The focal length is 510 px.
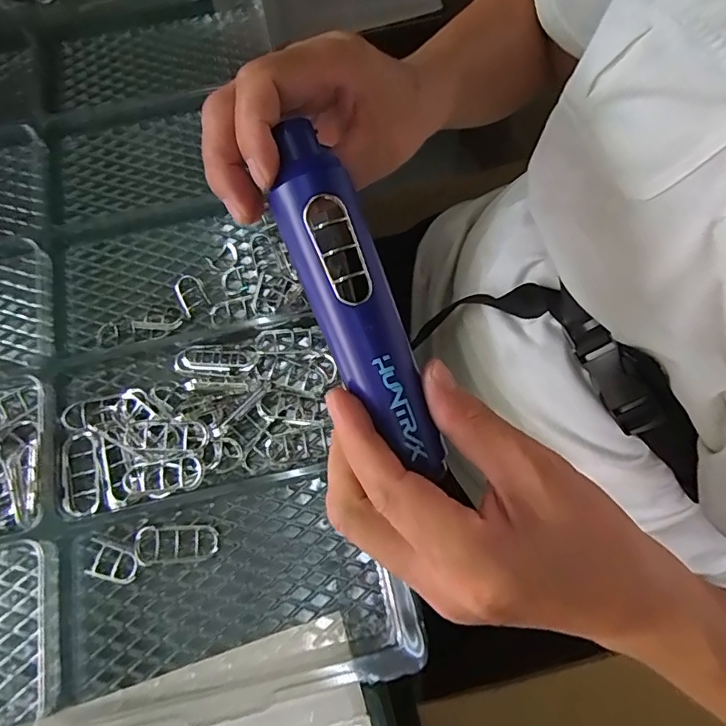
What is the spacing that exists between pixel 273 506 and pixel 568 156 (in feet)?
0.96

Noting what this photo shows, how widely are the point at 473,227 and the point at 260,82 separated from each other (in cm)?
31.2

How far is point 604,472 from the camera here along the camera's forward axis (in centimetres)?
34.7

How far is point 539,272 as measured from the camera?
0.35 m

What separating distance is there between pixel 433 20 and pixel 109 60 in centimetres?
65.0

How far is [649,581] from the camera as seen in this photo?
22.3 cm

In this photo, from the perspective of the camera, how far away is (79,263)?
0.39 metres

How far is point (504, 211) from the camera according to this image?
0.42m

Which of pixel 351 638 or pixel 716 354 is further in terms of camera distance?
pixel 351 638

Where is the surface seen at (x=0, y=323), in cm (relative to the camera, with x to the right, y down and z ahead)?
(-27.3, -3.2, 37.7)

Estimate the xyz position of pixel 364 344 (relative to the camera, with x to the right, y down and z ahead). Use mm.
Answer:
(1, -10, 221)

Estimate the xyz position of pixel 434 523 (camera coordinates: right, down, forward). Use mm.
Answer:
(27, 58, 201)

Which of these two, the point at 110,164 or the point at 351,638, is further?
the point at 110,164

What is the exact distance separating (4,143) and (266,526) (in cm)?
37.7

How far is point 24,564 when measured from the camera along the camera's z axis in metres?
0.34

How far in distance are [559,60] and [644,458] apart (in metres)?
0.33

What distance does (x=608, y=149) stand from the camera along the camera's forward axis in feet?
0.90

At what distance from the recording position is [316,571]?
347 millimetres

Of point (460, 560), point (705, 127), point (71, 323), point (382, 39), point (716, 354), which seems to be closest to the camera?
point (460, 560)

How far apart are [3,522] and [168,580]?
110 mm

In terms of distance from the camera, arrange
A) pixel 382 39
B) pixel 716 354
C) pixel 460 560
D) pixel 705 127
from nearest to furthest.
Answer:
pixel 460 560, pixel 705 127, pixel 716 354, pixel 382 39

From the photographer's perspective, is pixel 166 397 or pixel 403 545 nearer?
pixel 403 545

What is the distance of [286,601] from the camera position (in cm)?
34.3
